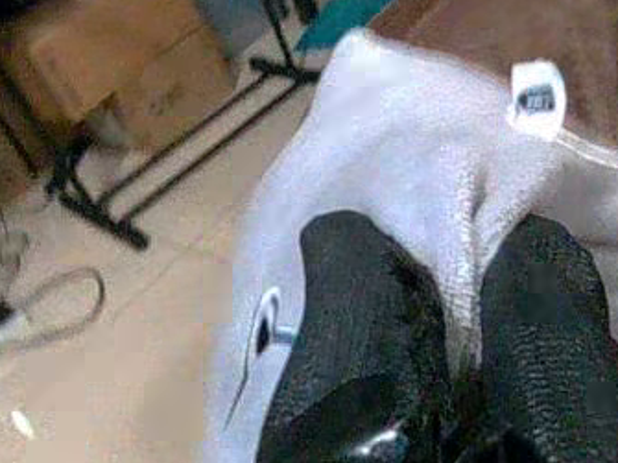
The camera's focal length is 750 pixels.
distance camera to point (294,366) - 7.2 cm
distance from camera to point (539,386) - 6.3 cm
depth to point (508,47) - 62.0 cm
depth to point (589,262) - 7.7 cm
